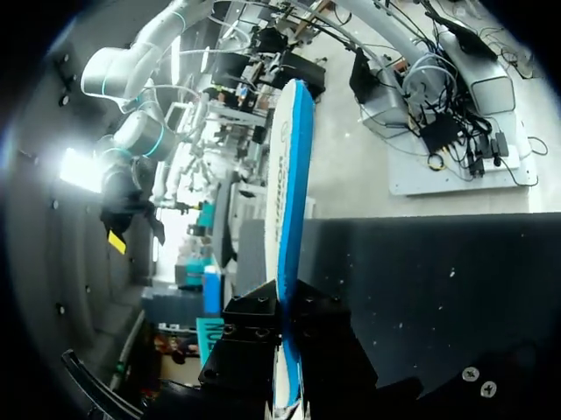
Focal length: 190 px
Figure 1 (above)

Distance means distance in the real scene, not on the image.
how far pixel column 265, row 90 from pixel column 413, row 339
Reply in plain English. Approximately 10.8 ft.
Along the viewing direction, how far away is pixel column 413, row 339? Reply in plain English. I'd say 0.3 ft.
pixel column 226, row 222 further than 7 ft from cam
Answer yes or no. no
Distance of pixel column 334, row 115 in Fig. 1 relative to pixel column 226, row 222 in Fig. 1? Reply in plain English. Estimated: 4.2 ft.
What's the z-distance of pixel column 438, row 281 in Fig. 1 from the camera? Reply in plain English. The depth is 0.3 ft.
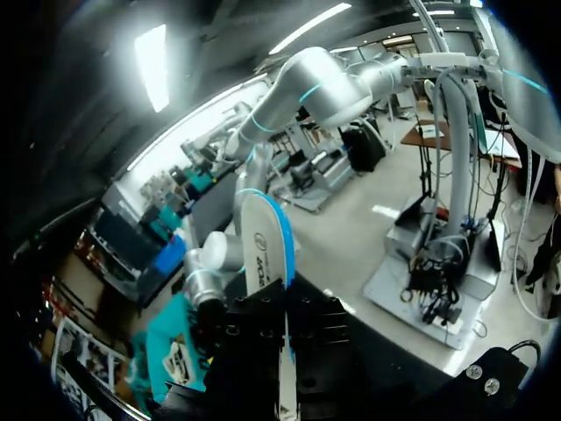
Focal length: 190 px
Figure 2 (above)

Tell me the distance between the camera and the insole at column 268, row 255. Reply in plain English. It's about 0.4 ft away.
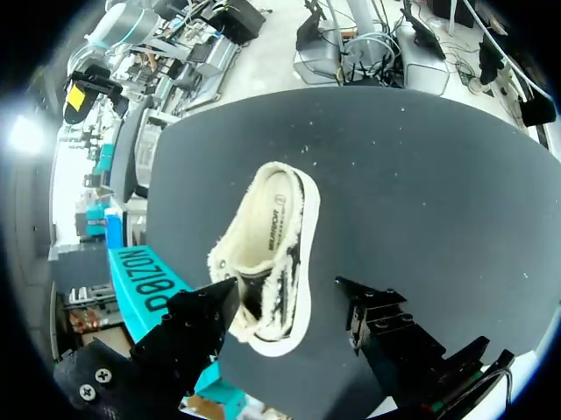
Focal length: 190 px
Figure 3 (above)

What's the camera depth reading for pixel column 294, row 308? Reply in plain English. Close to 0.6 ft.
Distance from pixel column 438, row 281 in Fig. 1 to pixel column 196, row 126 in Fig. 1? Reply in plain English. Roughly 6.0 ft in a straight line.
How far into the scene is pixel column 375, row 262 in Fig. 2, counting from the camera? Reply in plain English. Around 4.0 ft.
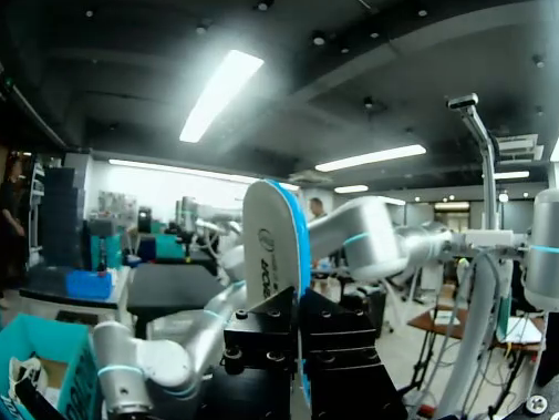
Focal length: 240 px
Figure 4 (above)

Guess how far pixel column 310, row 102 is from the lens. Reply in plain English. I'd say 10.1 ft.
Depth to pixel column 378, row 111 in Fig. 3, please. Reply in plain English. 0.6 ft.
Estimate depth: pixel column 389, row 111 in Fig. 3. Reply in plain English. 0.6 ft from the camera.
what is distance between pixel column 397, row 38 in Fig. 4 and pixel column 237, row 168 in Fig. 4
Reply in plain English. It comes to 13.5 ft.
